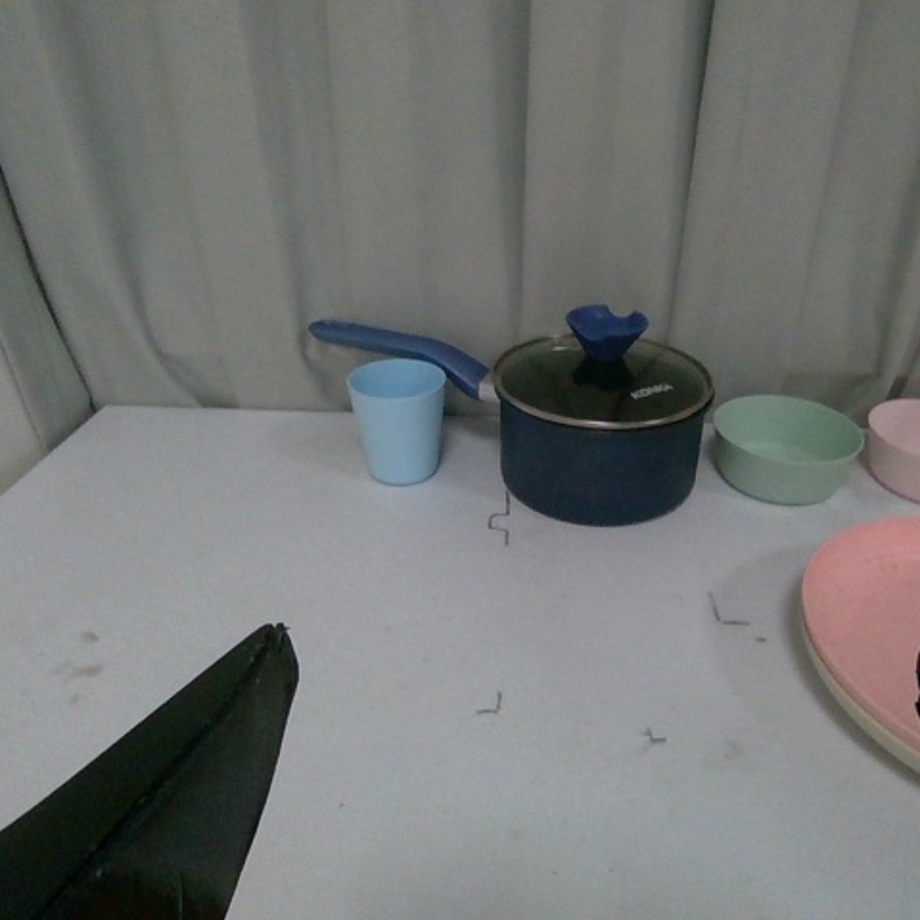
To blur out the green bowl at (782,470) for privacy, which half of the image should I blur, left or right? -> Right.
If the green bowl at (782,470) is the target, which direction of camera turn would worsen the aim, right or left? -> Left.
